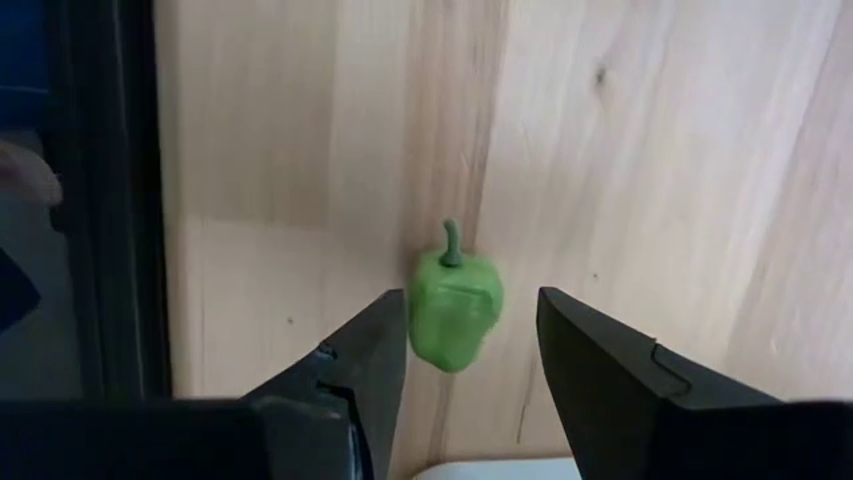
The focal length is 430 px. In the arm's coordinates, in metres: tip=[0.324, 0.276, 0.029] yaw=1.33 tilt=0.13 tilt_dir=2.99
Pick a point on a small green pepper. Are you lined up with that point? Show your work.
Small green pepper: at (455, 307)
Going straight down, the gripper lands at: (465, 302)
Gap right in the image ≈ -0.003 m
Gap up in the image ≈ -0.002 m
Image right, in the arm's axes = (cos(yaw), sin(yaw)) = (cos(1.33), sin(1.33)) = (0.238, 0.971)
Image up, in the arm's axes = (-sin(yaw), cos(yaw)) = (-0.971, 0.238)
Move = gap right × image right + gap up × image up = -0.003 × (0.238, 0.971) + (-0.002) × (-0.971, 0.238) = (0.001, -0.003) m
New position = tip + move = (0.324, 0.276) + (0.001, -0.003) = (0.325, 0.273) m
Length of the move = √(0.001² + (-0.003)²) = 0.003 m
Lined up (within 0.02 m)? 0.003 < 0.02, so yes
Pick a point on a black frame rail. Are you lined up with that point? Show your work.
Black frame rail: at (108, 200)
Going straight down, the gripper lands at: (465, 302)
Gap right in the image ≈ -0.104 m
Gap up in the image ≈ 0.026 m
Image right, in the arm's axes = (cos(yaw), sin(yaw)) = (cos(1.33), sin(1.33)) = (0.238, 0.971)
Image up, in the arm's axes = (-sin(yaw), cos(yaw)) = (-0.971, 0.238)
Move = gap right × image right + gap up × image up = -0.104 × (0.238, 0.971) + 0.026 × (-0.971, 0.238) = (-0.050, -0.095) m
New position = tip + move = (0.324, 0.276) + (-0.050, -0.095) = (0.274, 0.181) m
Length of the move = √((-0.050)² + (-0.095)²) = 0.107 m
Lined up (within 0.02 m)? 0.107 ≥ 0.02, so no
